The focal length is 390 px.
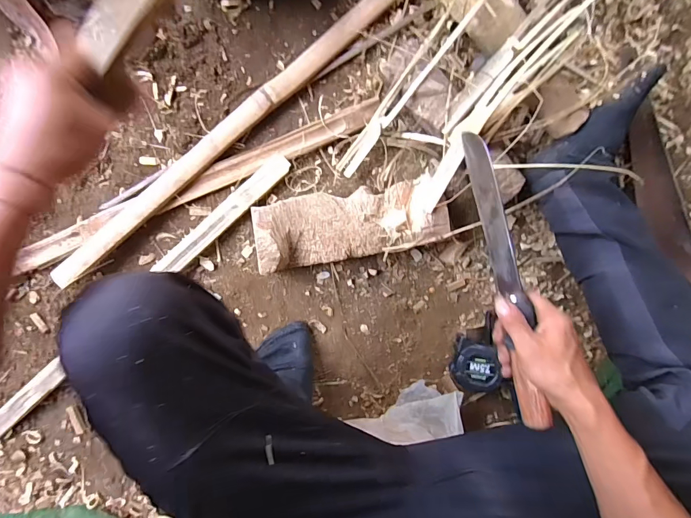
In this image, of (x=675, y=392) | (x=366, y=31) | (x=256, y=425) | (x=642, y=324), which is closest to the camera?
(x=256, y=425)

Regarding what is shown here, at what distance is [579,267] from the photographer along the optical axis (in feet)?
1.872

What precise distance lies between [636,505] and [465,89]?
520 millimetres

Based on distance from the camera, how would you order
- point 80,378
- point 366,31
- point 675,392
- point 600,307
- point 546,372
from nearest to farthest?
1. point 80,378
2. point 546,372
3. point 675,392
4. point 600,307
5. point 366,31

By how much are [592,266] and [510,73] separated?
0.290 m

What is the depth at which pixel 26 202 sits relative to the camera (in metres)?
0.258

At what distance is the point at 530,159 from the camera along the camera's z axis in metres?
0.629

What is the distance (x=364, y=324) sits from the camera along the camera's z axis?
2.125 feet

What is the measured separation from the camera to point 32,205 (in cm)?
26.2

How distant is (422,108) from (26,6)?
56.6 cm

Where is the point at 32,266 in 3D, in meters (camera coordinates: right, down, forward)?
(-0.466, 0.011, 0.579)

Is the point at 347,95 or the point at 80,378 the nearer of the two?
the point at 80,378

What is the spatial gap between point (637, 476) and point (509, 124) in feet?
1.643

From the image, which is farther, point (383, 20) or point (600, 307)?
point (383, 20)

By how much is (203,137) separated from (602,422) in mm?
605

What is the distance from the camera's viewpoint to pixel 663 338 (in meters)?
0.481

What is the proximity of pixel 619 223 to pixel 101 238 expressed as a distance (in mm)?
742

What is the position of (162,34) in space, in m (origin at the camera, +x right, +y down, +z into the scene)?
(-0.272, -0.334, 0.580)

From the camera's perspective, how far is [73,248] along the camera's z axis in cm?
58.5

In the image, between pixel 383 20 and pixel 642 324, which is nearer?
pixel 642 324

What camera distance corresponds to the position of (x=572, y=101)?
0.579 m

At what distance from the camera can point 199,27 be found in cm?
57.5

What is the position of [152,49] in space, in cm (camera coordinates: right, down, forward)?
(-28.9, -31.3, 58.3)
